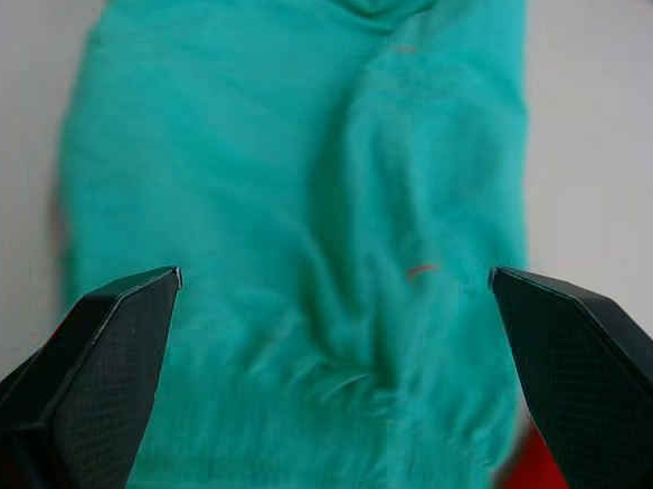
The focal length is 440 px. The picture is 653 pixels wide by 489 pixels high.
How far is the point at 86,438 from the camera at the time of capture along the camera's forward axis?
0.06 metres

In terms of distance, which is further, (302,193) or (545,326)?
(302,193)

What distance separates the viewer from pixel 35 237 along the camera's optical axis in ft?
0.53

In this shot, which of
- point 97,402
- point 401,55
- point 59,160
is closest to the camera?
point 97,402

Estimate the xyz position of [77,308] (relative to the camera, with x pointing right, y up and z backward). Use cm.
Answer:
(-4.1, -1.1, -7.1)

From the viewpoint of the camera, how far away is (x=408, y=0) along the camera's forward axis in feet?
0.92

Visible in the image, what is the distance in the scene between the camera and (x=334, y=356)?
14.1cm

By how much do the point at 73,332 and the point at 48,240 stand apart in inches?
4.60

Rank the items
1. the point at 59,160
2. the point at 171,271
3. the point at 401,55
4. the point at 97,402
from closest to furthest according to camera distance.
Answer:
the point at 97,402 < the point at 171,271 < the point at 59,160 < the point at 401,55

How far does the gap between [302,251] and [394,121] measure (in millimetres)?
87

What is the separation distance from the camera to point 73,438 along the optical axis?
0.06 meters

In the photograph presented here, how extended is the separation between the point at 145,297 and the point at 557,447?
0.257 ft

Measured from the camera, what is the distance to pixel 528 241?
8.20 inches

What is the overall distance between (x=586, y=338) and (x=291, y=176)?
0.14 meters

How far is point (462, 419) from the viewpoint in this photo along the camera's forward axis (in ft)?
0.47

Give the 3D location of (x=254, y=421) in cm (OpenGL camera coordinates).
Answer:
(-2.1, -5.2, -12.9)

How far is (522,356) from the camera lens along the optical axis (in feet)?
0.29

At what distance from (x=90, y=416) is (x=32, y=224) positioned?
133 mm

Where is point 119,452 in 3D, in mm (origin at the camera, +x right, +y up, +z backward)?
(-33, -33, -69)

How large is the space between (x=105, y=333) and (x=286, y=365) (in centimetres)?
7.8

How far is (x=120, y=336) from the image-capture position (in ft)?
0.23

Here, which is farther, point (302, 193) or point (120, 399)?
point (302, 193)
